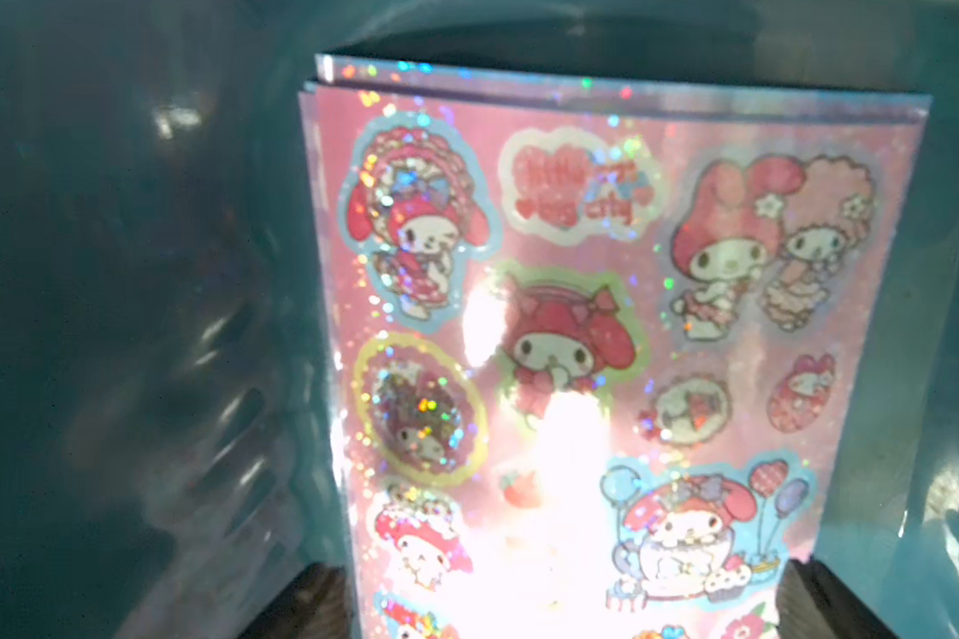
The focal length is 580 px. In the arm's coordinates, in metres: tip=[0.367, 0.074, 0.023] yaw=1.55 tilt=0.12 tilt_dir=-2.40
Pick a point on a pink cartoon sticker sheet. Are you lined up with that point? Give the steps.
Pink cartoon sticker sheet: pixel (602, 259)
Where the gripper would land: (561, 525)
Gap right in the picture ≈ 0.006 m
Gap up in the picture ≈ 0.049 m
Picture right, in the arm's axes = (cos(yaw), sin(yaw)) = (cos(1.55), sin(1.55)) = (0.021, 1.000)
Picture up, in the arm's axes = (-sin(yaw), cos(yaw)) = (-1.000, 0.021)
Move = gap right × picture right + gap up × picture up = 0.006 × (0.021, 1.000) + 0.049 × (-1.000, 0.021) = (-0.049, 0.007) m
Target = tip + move = (0.367, 0.074) + (-0.049, 0.007) = (0.318, 0.081) m
Distance to move = √((-0.049)² + 0.007²) = 0.049 m
Lined up (within 0.02 m)? 0.049 ≥ 0.02, so no
